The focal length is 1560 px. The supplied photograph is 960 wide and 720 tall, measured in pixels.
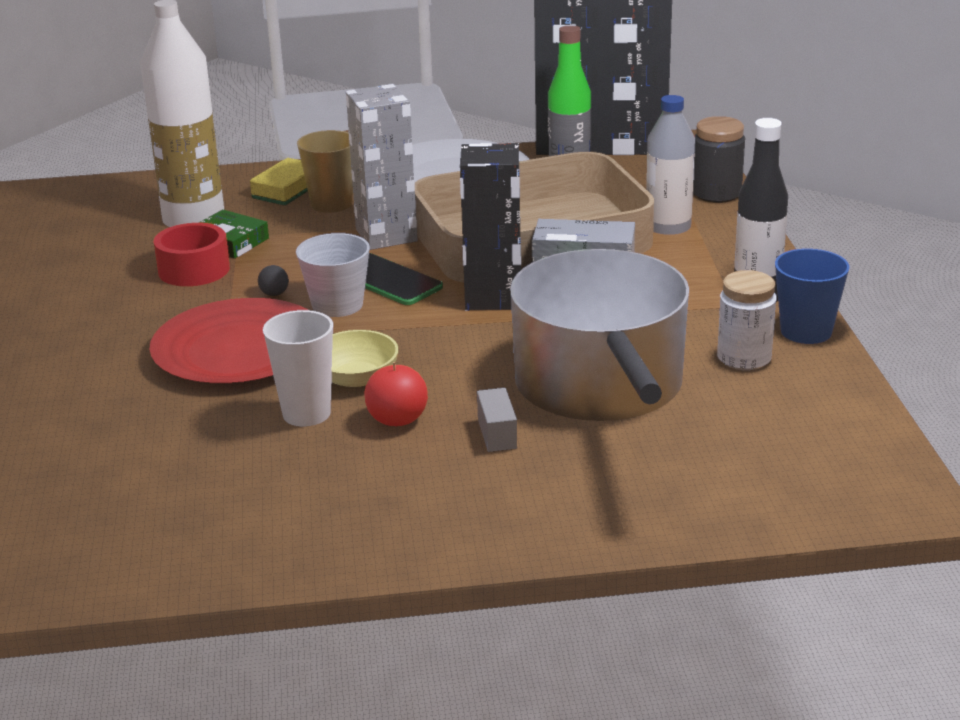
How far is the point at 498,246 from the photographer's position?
1.911 metres

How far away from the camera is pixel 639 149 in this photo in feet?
7.777

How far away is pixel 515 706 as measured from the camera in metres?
2.684

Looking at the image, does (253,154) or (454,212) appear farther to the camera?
(253,154)

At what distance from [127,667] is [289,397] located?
4.176 ft

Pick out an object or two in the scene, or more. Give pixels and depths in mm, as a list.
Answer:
- jar (746, 320): 1772 mm
- cup (301, 364): 1685 mm

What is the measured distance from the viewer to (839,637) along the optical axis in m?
2.816

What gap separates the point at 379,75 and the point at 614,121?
3.022 meters

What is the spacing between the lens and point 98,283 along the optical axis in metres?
2.053

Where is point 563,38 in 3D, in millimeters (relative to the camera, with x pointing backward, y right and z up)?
(-2178, 117, 449)

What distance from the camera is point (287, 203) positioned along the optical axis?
7.389ft

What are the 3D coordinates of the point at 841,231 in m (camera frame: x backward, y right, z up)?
(-4.268, 0.989, 0.352)

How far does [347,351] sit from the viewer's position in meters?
1.851

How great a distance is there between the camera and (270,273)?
198.3 cm

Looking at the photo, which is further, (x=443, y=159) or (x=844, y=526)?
(x=443, y=159)

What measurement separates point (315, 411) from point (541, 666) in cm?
118.9

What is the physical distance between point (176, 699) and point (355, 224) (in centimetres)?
101.3

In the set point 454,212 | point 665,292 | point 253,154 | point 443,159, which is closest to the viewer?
point 665,292
